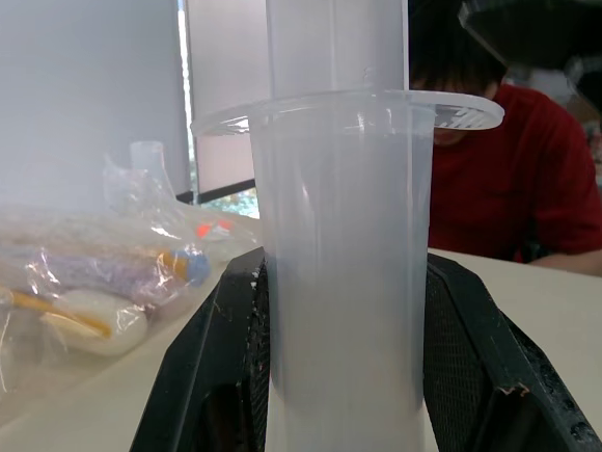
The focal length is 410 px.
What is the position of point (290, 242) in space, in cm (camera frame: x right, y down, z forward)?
(-0.2, 0.3, 8.0)

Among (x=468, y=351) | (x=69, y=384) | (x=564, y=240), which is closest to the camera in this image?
(x=468, y=351)

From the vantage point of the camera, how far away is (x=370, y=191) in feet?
0.247

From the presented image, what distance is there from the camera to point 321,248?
7.7cm

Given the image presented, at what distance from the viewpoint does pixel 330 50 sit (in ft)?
0.265

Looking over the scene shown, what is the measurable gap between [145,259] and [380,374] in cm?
32.3

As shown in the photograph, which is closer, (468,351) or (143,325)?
(468,351)

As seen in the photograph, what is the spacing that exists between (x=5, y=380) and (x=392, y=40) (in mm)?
304

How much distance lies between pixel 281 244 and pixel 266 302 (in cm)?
1.3

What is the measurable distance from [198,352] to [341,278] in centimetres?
2.9

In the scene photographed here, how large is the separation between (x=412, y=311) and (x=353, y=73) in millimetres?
48

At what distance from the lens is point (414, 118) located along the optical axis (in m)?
0.076

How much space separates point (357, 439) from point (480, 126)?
76 millimetres

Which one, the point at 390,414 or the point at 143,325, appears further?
the point at 143,325

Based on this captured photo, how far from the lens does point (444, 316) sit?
75 mm

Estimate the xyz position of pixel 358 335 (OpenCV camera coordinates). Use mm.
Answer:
(11, 21, 79)

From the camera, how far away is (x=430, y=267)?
0.279ft

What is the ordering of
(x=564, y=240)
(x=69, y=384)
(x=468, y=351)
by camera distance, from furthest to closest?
(x=564, y=240), (x=69, y=384), (x=468, y=351)

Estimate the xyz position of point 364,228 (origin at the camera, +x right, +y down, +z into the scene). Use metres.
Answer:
(0.012, 0.000, 0.076)

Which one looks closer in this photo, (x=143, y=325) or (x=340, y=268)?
(x=340, y=268)

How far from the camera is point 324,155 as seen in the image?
75 millimetres

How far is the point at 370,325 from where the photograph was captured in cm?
7.8

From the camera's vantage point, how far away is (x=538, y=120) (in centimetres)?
79.5
